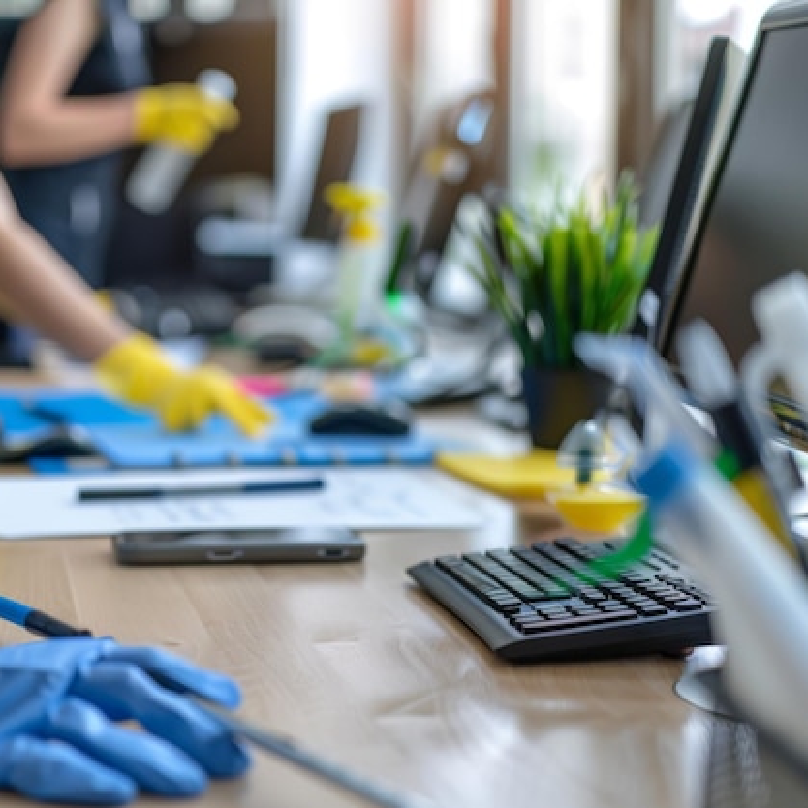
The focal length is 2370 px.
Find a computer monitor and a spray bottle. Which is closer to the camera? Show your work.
Computer monitor: at (683, 181), depth ≈ 185.8 cm
Spray bottle: at (756, 613), depth ≈ 102.0 cm
Depths: 102.0 < 185.8
Closer to the camera: spray bottle
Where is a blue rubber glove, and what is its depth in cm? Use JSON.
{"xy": [0, 706], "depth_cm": 124.0}
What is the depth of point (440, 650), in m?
1.442
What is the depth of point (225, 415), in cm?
237.8
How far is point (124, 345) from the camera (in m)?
2.394
